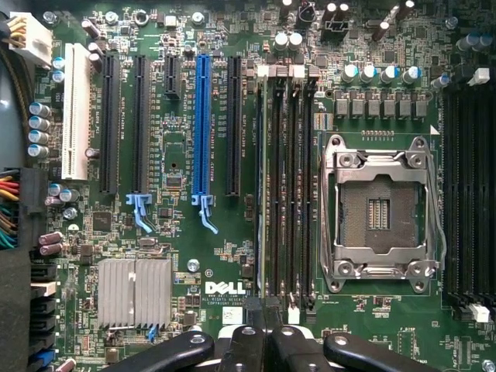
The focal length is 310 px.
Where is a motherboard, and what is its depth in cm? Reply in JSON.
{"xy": [235, 151], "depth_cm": 19.7}
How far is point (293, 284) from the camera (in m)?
0.20
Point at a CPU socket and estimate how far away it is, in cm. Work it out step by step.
Position in the image: (374, 204)
Edges: (379, 150), (379, 278)
Apparent span = 278 − 150 = 128 px
Actual span ≈ 8.3 cm
Distance from the camera = focal length × actual span ÷ apparent span = 310 × 8.3 ÷ 128 = 20.1 cm
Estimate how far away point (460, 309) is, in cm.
18.6
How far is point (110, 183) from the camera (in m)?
0.19
